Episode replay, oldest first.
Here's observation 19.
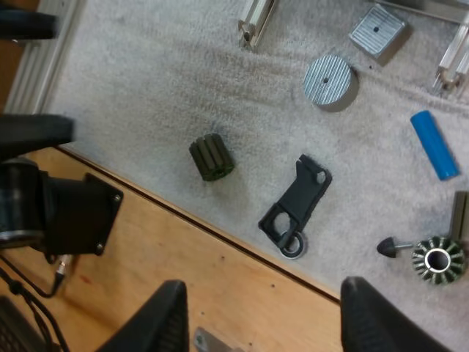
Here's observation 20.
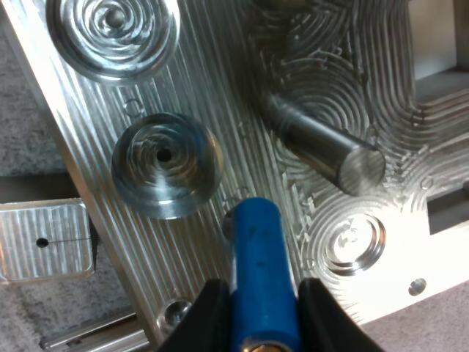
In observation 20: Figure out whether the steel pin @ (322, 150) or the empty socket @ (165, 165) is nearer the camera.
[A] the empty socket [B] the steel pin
[B]
